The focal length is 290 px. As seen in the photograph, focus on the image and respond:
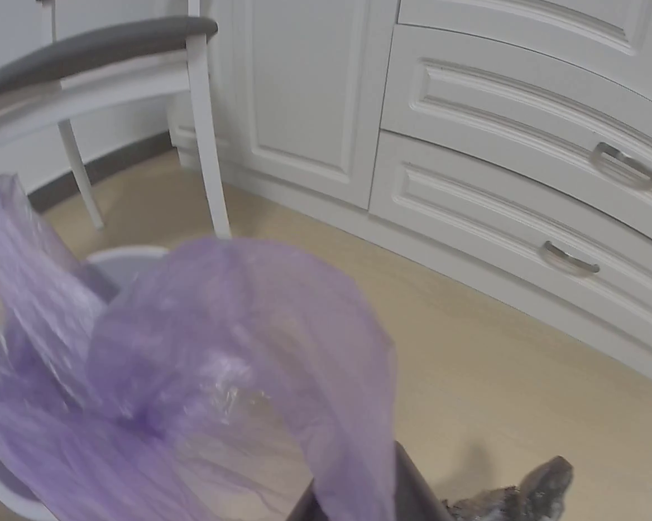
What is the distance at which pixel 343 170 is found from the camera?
60.3cm

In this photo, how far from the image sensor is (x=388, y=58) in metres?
0.42

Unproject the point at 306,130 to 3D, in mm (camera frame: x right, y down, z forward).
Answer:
(-45, -281, 605)

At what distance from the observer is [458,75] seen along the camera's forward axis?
1.215 ft

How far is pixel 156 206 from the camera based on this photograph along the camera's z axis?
796 mm

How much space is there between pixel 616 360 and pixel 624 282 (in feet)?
0.69

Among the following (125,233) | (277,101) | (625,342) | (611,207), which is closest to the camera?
(611,207)

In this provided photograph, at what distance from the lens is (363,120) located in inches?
20.25

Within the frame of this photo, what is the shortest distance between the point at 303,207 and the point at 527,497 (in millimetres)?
713

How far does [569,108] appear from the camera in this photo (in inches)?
11.54

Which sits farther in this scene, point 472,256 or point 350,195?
point 350,195

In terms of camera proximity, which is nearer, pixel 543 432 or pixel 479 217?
pixel 543 432

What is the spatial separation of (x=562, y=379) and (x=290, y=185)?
0.74 m

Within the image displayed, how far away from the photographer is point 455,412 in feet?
1.17

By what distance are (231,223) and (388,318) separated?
0.46 meters

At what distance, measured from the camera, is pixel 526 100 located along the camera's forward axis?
0.33 metres

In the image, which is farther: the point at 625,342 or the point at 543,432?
the point at 625,342

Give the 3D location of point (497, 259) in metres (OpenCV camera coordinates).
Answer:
(0.318, -0.007, 0.481)

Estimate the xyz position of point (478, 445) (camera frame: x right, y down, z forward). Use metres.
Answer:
(0.208, 0.255, 0.315)

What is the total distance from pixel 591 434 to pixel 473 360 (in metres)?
0.25

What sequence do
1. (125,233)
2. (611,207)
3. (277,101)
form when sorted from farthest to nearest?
(125,233), (277,101), (611,207)

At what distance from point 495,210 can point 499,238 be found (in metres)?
0.06

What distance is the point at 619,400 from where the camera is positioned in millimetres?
330
